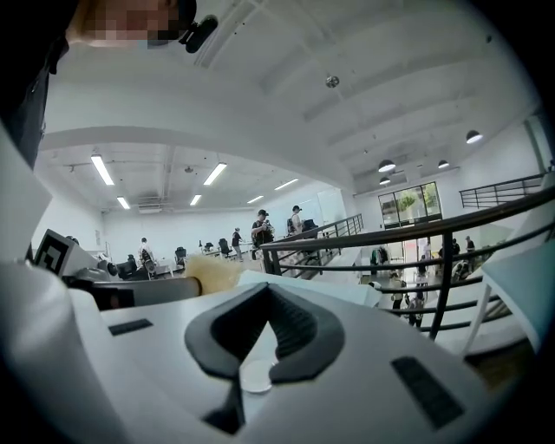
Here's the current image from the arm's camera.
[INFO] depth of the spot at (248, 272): 1.30 m
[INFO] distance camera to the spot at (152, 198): 3.82 m
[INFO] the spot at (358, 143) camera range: 3.41 m
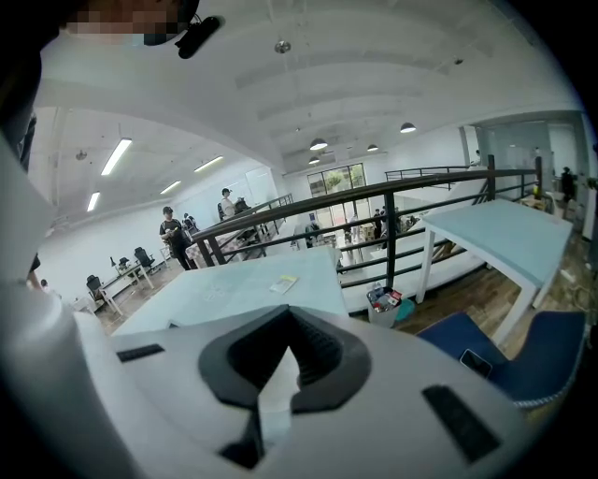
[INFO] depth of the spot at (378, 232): 4.53 m
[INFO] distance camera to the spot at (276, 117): 3.27 m
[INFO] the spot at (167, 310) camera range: 0.53 m
